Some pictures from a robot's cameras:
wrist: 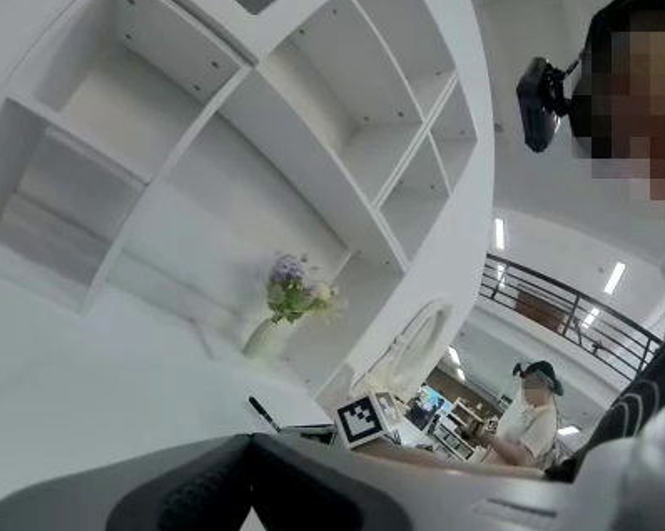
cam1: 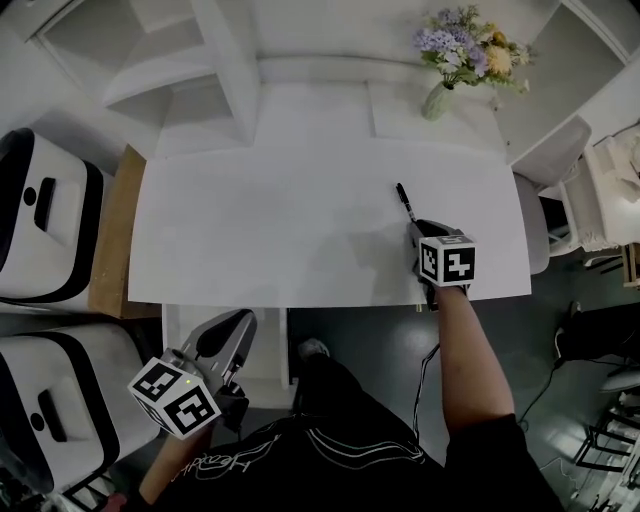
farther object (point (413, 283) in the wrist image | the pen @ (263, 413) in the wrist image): point (413, 283) in the wrist image
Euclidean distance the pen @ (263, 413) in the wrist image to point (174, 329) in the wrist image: 11.2 inches
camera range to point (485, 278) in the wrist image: 186.2 inches
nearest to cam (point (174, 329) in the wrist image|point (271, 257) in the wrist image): point (174, 329) in the wrist image
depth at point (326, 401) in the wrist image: 43.5 inches
